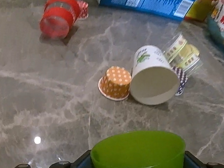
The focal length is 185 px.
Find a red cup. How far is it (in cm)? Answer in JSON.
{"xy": [59, 16], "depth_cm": 25.2}
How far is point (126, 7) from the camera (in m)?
0.46
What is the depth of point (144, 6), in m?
0.48
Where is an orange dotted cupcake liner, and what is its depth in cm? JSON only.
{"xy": [115, 82], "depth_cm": 24.5}
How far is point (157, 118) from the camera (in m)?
0.28
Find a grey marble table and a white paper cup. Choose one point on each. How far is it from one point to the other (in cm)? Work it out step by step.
Grey marble table: at (39, 90), depth ≈ 22.3 cm
White paper cup: at (152, 77), depth ≈ 25.0 cm
Offset across the image ≈ 15.5 cm
Depth offset = 25.0 - 22.3 = 2.7 cm
Straight-line distance = √(offset across the image² + depth offset²) = √(15.5² + 2.7²) = 15.7 cm
